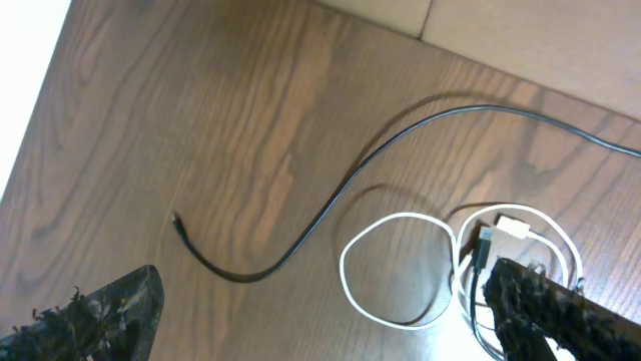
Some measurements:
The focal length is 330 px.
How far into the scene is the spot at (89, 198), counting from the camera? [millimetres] About 397mm.
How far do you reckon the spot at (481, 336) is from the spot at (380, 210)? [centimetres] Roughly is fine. About 16cm.
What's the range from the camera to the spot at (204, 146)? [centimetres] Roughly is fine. About 37cm.
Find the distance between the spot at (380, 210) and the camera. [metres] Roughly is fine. About 0.33m.
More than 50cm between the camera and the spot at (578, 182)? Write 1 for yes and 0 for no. 0
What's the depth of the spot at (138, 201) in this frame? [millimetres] About 384mm.
